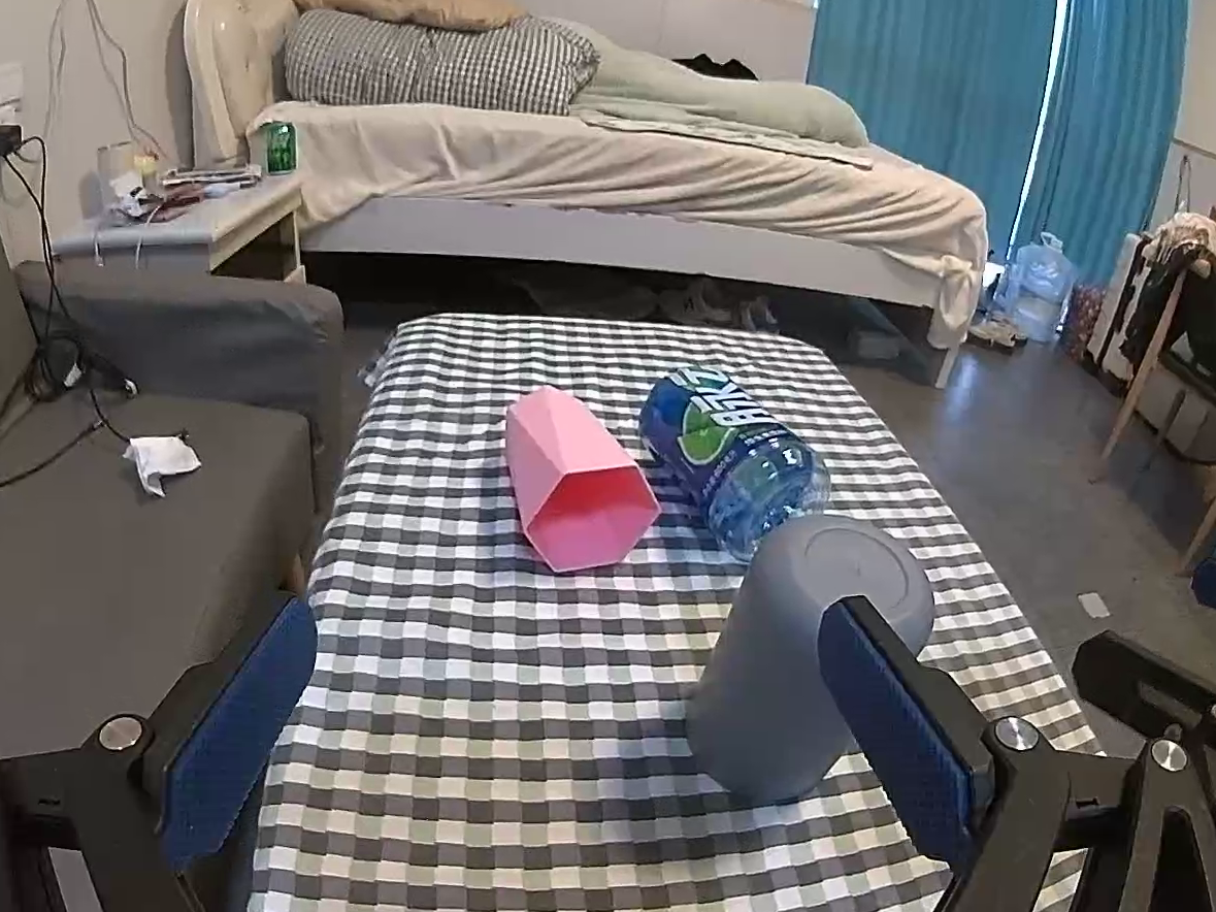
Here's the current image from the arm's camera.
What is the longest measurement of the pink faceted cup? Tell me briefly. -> The overall length of the pink faceted cup works out to 10.3 cm.
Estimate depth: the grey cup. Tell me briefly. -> The grey cup appears at a camera distance of 17.7 cm.
